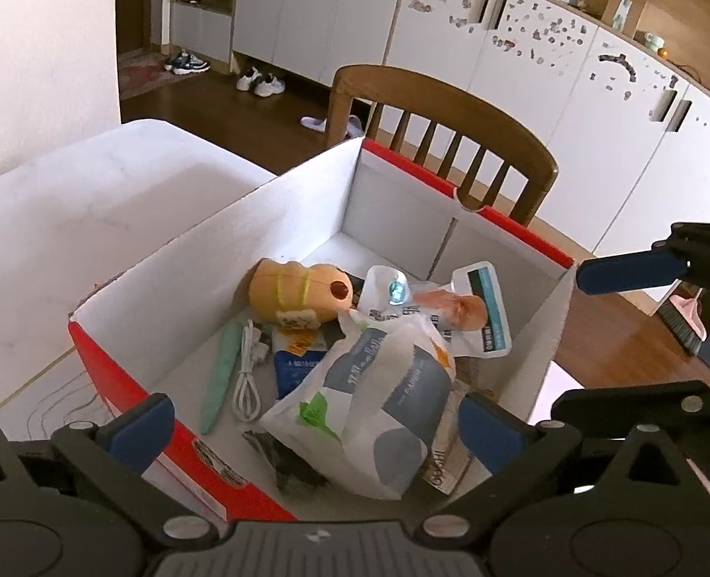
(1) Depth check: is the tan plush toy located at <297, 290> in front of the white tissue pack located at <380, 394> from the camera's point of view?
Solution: Nope
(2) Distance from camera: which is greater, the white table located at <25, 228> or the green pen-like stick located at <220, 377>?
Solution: The white table
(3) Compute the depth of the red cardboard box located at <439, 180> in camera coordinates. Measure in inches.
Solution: 13.7 in
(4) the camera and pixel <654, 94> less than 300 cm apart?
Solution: Yep
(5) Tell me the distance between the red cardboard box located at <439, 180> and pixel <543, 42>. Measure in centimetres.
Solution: 156.2 cm
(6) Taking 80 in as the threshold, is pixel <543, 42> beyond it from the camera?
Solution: Nope
